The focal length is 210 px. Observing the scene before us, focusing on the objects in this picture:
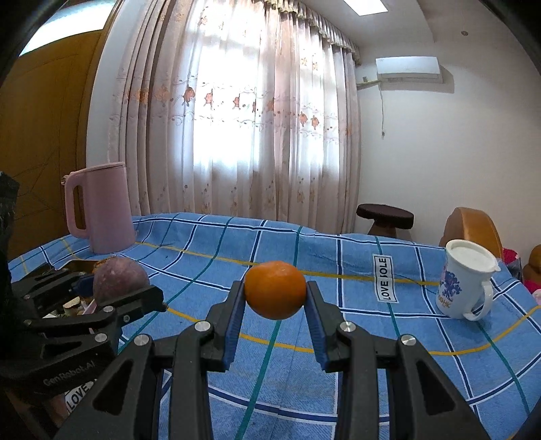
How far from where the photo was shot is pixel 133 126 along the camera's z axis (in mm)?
768

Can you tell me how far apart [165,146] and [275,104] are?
31.97 inches

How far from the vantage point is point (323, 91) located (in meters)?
1.651

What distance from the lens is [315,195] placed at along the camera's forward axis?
189.1 cm

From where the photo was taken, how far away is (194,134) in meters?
1.026

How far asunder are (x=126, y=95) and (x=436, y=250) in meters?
1.341

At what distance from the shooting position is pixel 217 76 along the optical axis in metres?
1.006

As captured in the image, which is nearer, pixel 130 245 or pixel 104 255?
pixel 104 255

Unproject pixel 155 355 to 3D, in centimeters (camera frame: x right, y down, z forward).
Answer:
(-4.6, 4.7, 6.1)

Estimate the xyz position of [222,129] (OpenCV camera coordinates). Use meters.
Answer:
(-0.315, -0.651, 1.171)

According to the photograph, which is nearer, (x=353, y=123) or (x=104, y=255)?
(x=104, y=255)

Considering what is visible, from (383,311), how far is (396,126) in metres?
2.444

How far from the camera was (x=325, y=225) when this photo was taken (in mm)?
2115

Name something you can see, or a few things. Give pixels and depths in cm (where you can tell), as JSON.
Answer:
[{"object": "passion fruit", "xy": [118, 280], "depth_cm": 11.0}, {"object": "lid", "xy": [471, 251]}]

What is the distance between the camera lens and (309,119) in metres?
1.605

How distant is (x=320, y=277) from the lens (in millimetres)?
330

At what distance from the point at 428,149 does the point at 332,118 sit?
1121 millimetres

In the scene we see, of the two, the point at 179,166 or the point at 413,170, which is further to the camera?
the point at 413,170
